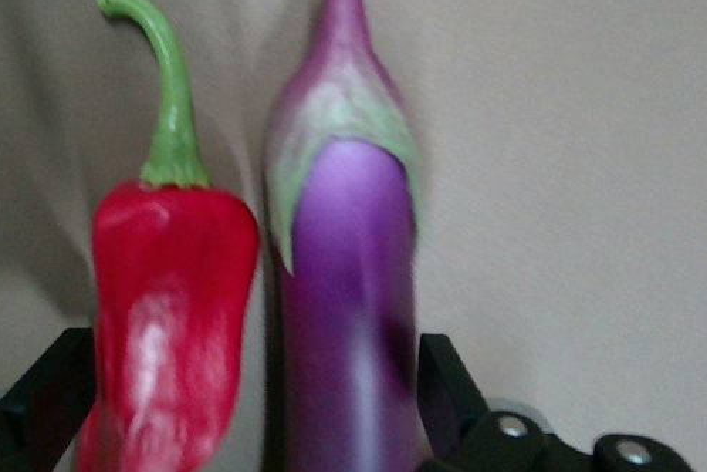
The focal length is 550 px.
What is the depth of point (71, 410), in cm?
13.6
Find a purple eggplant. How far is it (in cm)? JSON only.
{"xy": [341, 151], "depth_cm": 13.1}
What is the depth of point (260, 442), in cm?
17.9
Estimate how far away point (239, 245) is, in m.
0.14
